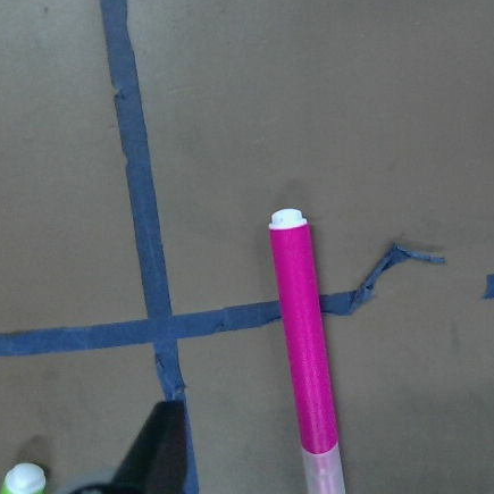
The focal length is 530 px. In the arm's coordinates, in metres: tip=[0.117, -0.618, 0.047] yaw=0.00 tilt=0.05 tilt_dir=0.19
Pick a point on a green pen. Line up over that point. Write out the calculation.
Green pen: at (25, 477)
Going straight down, the gripper lands at: (328, 355)
Error right in the picture ≈ -0.122 m
Error up in the picture ≈ -0.046 m
Picture right, in the arm's axes = (cos(yaw), sin(yaw)) = (cos(0.00), sin(0.00)) = (1.000, 0.000)
Picture up, in the arm's axes = (-sin(yaw), cos(yaw)) = (0.000, 1.000)
Move = error right × picture right + error up × picture up = -0.122 × (1.000, 0.000) + (-0.046) × (0.000, 1.000) = (-0.122, -0.046) m
New position = tip + move = (0.117, -0.618) + (-0.122, -0.046) = (-0.005, -0.664) m
Length of the move = √((-0.122)² + (-0.046)²) = 0.130 m
Lined up before the move (within 0.02 m)? 0.130 ≥ 0.02, so no
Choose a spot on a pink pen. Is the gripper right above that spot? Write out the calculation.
Pink pen: at (291, 239)
Going straight down, the gripper lands at: (328, 355)
Error right in the picture ≈ -0.015 m
Error up in the picture ≈ 0.049 m
Picture right, in the arm's axes = (cos(yaw), sin(yaw)) = (cos(0.00), sin(0.00)) = (1.000, 0.000)
Picture up, in the arm's axes = (-sin(yaw), cos(yaw)) = (0.000, 1.000)
Move = error right × picture right + error up × picture up = -0.015 × (1.000, 0.000) + 0.049 × (0.000, 1.000) = (-0.015, 0.049) m
New position = tip + move = (0.117, -0.618) + (-0.015, 0.049) = (0.102, -0.569) m
Length of the move = √((-0.015)² + 0.049²) = 0.051 m
Lined up (within 0.02 m)? 0.051 ≥ 0.02, so no
